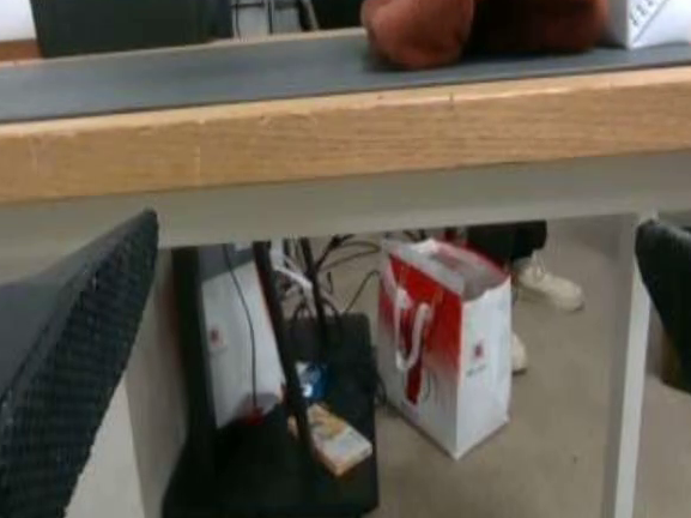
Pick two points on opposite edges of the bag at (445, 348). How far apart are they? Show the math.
True span: about 33.1 cm
Endpoints: (377, 348), (509, 348)
Span in the image = 509 - 377 = 132 px
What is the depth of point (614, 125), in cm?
23.6
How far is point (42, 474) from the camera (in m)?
0.081
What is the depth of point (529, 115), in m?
0.235
